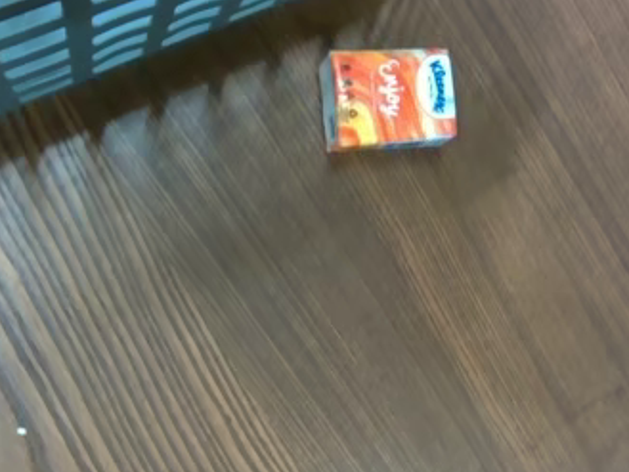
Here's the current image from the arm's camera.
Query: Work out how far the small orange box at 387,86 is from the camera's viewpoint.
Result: ~34.4 centimetres
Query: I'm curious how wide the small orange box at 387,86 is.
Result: ~5.3 centimetres
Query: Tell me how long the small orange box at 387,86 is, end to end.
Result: ~7.6 centimetres
